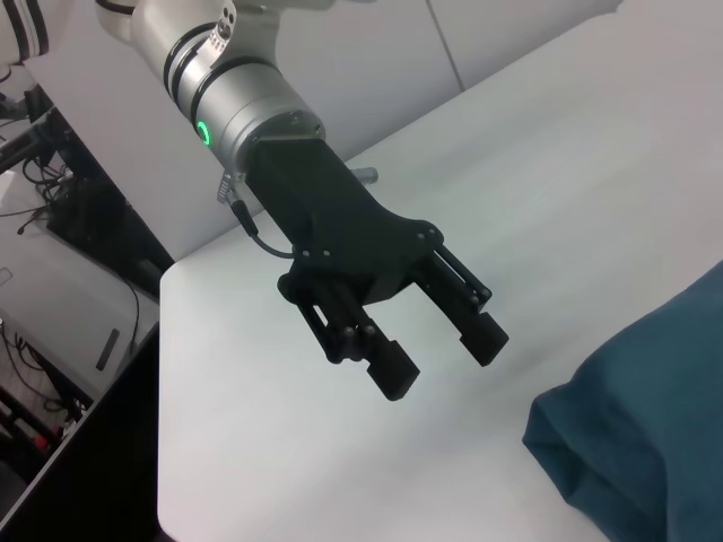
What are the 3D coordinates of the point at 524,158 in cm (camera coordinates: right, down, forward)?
(13.8, -10.1, 60.6)

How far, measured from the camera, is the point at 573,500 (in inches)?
12.82

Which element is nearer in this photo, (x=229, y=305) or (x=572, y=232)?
(x=572, y=232)

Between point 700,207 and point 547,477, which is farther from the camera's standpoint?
point 700,207

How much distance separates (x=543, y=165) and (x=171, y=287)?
0.415 metres

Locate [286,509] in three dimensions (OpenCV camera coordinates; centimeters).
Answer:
(-4.9, 14.1, 40.9)

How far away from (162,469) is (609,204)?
0.375 m

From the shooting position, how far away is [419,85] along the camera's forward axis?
811 mm

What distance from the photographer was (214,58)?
1.198ft

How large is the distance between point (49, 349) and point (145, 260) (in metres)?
0.303

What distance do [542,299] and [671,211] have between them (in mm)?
105

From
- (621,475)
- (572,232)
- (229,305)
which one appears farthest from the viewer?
(229,305)

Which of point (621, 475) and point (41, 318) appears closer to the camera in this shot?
point (621, 475)

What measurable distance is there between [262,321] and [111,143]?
0.263 metres

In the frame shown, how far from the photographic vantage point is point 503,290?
47.7 centimetres

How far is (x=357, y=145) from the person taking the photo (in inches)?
32.15

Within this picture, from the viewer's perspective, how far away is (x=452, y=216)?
23.08 inches

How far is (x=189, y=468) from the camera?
483mm

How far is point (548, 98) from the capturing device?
0.679 metres

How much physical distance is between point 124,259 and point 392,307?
1.239 m

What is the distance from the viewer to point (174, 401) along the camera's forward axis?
0.561 metres

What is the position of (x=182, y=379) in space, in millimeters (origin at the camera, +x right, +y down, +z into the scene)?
(-158, 91, 583)

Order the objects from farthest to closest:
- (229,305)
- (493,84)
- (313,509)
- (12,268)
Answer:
(12,268)
(493,84)
(229,305)
(313,509)
